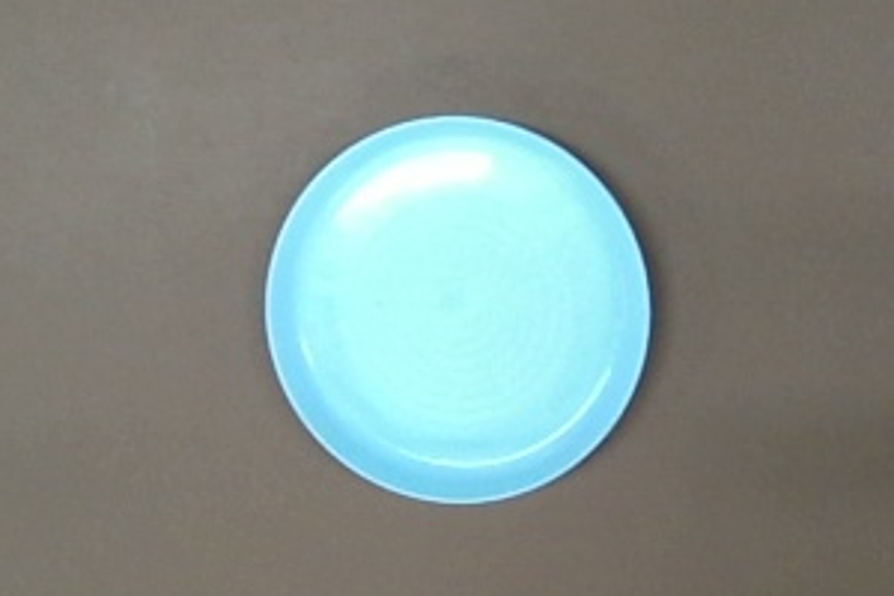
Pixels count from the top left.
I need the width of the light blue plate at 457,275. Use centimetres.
18.5 cm

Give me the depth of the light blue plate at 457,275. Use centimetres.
56.0 cm

